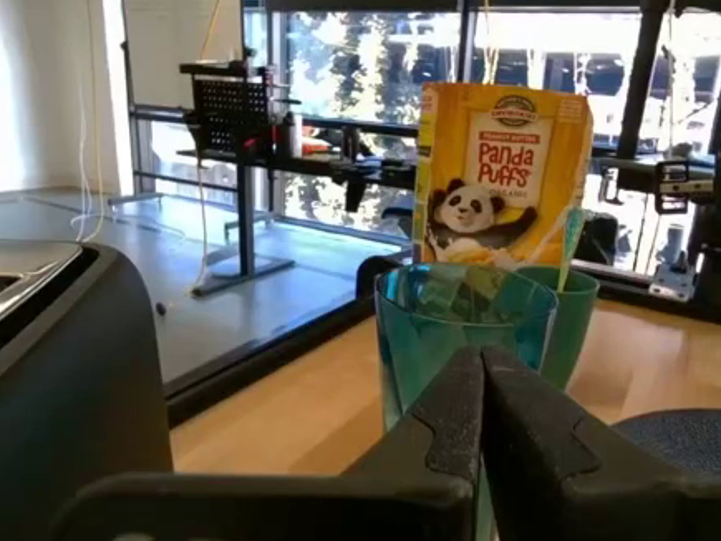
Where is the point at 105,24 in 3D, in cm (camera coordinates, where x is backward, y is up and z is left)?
(-447.8, 194.6, 199.5)

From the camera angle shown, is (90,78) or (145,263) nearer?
(145,263)

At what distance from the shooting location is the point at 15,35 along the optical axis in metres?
4.25

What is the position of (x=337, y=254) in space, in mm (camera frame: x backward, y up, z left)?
(-3894, 113, 153)

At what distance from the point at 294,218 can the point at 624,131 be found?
3477mm

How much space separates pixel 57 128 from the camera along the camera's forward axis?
15.043ft

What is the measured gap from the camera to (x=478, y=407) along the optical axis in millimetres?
76

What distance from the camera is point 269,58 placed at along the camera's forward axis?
170.39 inches

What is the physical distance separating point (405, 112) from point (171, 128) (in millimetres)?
2007

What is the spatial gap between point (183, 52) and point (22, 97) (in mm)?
1236

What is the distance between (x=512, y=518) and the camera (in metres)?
0.07

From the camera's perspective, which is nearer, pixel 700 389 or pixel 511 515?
pixel 511 515

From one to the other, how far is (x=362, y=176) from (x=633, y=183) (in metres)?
1.35

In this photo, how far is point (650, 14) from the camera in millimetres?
1077

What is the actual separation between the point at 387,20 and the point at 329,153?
5.700ft

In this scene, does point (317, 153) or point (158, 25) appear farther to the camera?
point (158, 25)

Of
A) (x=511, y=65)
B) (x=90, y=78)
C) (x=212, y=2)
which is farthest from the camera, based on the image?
(x=90, y=78)

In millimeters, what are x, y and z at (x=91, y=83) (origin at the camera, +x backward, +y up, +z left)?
(-4615, 1514, 2155)

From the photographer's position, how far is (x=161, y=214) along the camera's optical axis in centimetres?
458.5

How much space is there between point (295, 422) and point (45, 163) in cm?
492.5

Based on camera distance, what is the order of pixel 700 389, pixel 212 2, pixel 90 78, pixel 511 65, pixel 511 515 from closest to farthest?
1. pixel 511 515
2. pixel 700 389
3. pixel 511 65
4. pixel 212 2
5. pixel 90 78

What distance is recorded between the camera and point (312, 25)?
4.12 meters

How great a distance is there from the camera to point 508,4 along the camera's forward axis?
338.9cm
